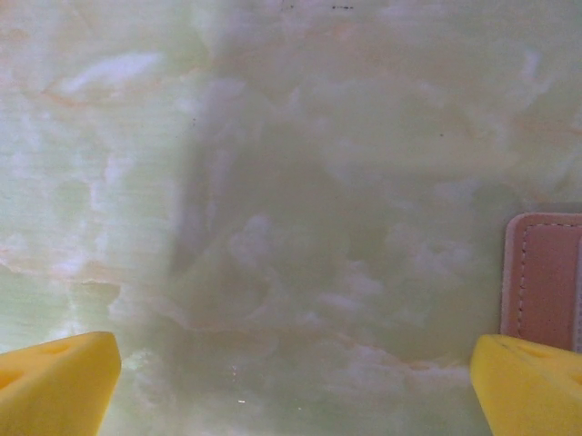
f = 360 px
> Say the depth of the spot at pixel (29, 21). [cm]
around 10 cm
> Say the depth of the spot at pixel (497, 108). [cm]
around 9 cm
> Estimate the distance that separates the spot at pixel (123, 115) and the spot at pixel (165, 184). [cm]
around 2 cm
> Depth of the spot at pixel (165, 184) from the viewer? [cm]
around 10 cm
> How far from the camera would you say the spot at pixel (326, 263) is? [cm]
around 10 cm
